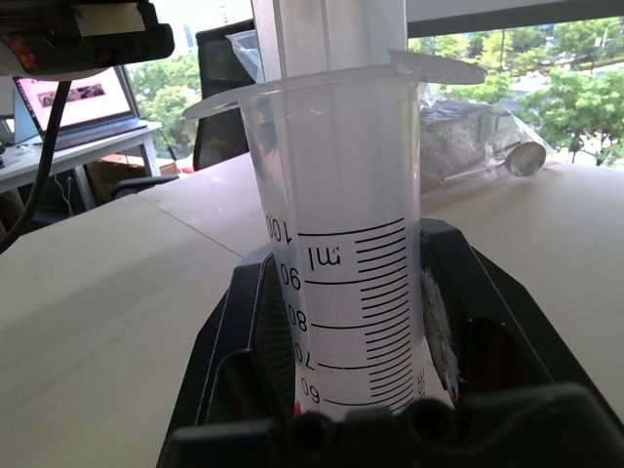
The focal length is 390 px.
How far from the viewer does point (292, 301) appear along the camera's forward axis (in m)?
0.086

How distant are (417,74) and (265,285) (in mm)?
51

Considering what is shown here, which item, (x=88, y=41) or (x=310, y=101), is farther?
(x=88, y=41)

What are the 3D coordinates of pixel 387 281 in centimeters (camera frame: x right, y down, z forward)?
(1.7, 1.0, 8.1)

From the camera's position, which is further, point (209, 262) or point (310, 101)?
point (209, 262)

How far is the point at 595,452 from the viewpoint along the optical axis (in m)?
0.051

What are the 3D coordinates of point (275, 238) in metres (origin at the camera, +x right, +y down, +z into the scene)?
(-0.007, 0.001, 0.084)

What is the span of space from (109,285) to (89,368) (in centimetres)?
10.8

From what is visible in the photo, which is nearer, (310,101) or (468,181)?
(310,101)

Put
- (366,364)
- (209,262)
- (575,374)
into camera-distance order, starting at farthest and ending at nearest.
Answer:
(209,262), (366,364), (575,374)

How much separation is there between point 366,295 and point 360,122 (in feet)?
0.115

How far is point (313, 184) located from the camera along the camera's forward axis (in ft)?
0.246

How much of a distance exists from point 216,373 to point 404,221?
0.046m

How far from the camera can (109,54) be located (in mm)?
113

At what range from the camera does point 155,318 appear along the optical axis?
30.3 centimetres

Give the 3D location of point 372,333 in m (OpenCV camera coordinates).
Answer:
(0.014, 0.022, 0.084)

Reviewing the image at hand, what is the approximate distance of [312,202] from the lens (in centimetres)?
7.6

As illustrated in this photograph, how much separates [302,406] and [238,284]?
3.9 cm

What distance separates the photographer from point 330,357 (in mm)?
87

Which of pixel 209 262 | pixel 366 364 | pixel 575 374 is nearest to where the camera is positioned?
pixel 575 374

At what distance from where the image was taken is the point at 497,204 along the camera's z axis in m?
0.430

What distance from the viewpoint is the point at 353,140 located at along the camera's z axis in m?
0.073
